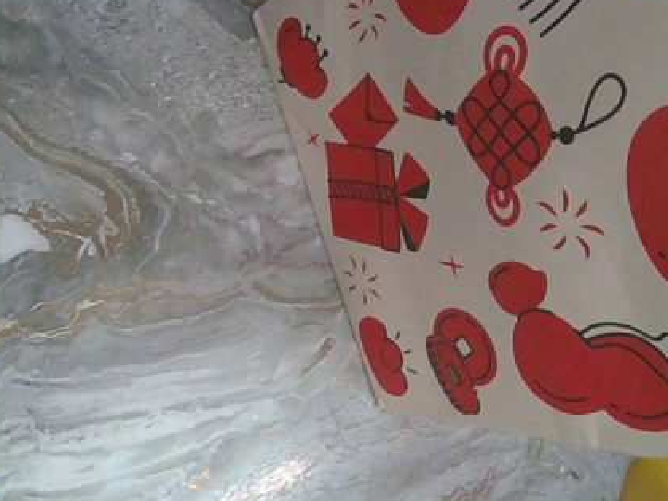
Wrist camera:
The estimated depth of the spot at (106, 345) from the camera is two hundred forty-nine millimetres.
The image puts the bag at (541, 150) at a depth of two hundred nine millimetres.
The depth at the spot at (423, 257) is two hundred sixty-seven millimetres.
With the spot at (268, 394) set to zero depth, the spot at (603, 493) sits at one hundred forty-five millimetres.
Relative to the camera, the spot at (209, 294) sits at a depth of two hundred seventy-eight millimetres.
